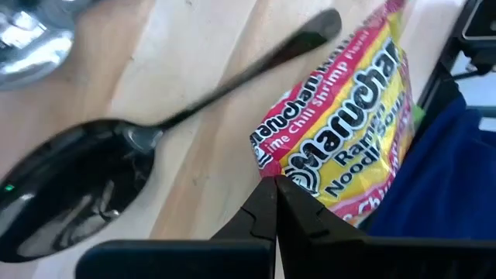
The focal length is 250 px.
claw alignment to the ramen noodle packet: right by 2.9 centimeters / up by 1.6 centimeters
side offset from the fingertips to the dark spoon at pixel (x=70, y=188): left by 7.8 centimeters
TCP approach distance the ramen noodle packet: 1.8 centimeters
